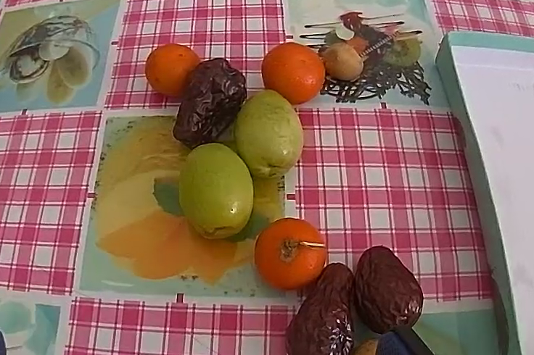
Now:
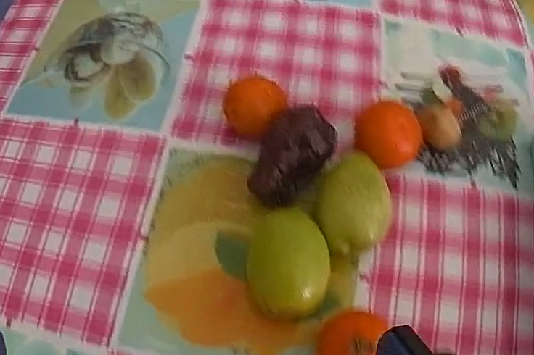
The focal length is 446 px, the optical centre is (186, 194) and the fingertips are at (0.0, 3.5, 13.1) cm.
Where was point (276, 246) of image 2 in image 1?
[199, 174]
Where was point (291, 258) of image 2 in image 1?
[214, 180]
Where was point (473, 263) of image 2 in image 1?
[395, 172]
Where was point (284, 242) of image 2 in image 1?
[205, 169]
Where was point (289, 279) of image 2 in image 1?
[215, 199]
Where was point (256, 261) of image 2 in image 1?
[185, 191]
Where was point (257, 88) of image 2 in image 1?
[172, 54]
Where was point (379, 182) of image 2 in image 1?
[286, 109]
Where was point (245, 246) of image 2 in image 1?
[178, 184]
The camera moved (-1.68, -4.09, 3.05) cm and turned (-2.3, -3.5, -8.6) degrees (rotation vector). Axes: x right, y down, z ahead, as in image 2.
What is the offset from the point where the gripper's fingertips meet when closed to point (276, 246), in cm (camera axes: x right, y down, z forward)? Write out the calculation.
Same point in image 1: (199, 174)
Lens distortion: small
Corrected for the turn = (199, 174) rotated by (2.3, 3.5, 8.6) degrees = (231, 160)
Parallax in y = 160 - 246 = -86 px
Pixels from centre = 160 - 194 = -34 px
Depth = (focal length × move down - pixels from centre × move ahead) / parallax = (446 × (-4.09) - (-34) × 3.05) / (-86) = (-1824.14 - (-103.7)) / (-86) = -1720.44 / (-86) = 20.0 cm
Right of the camera = (x - centre x) × depth / focal length = (276 - 186) × 20.0 / 446 = 4.0 cm
Down from the camera = (y - centre y) × depth / focal length = (246 - 194) × 20.0 / 446 = 2.3 cm
From the fingertips = (right, down, depth) - fingertips = (4.0, 2.3, 20.0) - (0.0, 3.5, 13.1) = (4.0, -1.2, 6.9) cm
Between the fingers? no
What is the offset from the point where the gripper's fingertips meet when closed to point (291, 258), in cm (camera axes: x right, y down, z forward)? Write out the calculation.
Same point in image 1: (214, 180)
Lens distortion: small
Corrected for the turn = (214, 180) rotated by (2.3, 3.5, 8.6) degrees = (245, 168)
Parallax in y = 168 - 258 = -90 px
Pixels from centre = 168 - 194 = -26 px
Depth = (focal length × move down - pixels from centre × move ahead) / parallax = (446 × (-4.09) - (-26) × 3.05) / (-90) = (-1824.14 - (-79.3)) / (-90) = -1744.84 / (-90) = 19.4 cm
Right of the camera ≈ 4.7 cm
Down from the camera ≈ 2.8 cm
From the fingertips = (right, down, depth) - fingertips = (4.7, 2.8, 19.4) - (0.0, 3.5, 13.1) = (4.7, -0.7, 6.3) cm
Between the fingers? no
